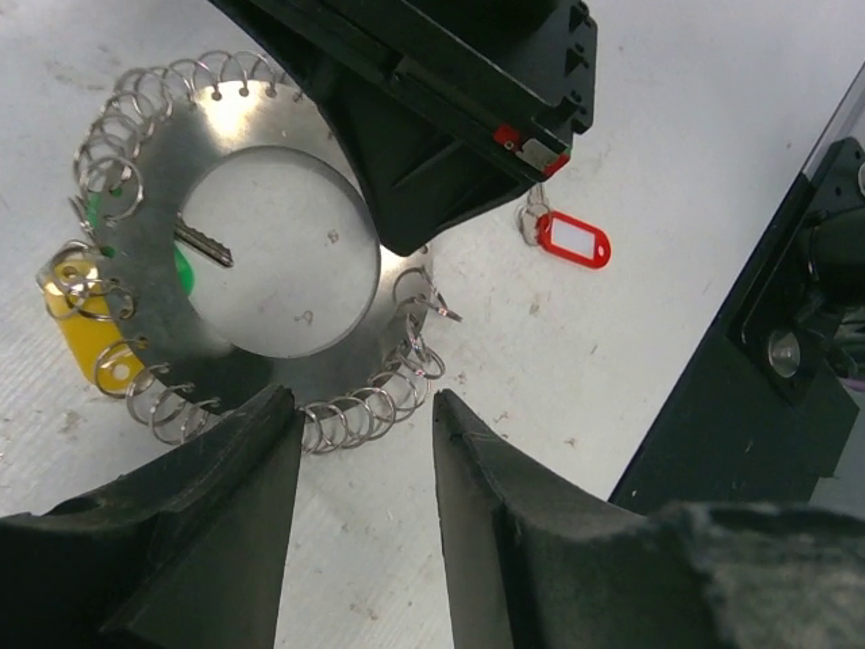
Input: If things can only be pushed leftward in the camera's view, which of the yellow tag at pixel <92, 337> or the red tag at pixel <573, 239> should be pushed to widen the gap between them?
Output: the yellow tag
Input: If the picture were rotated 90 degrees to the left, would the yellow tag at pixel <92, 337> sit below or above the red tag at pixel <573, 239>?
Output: below
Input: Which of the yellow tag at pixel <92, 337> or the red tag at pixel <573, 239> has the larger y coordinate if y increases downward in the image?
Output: the yellow tag
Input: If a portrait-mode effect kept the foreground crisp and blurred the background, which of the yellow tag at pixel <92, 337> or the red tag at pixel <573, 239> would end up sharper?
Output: the yellow tag
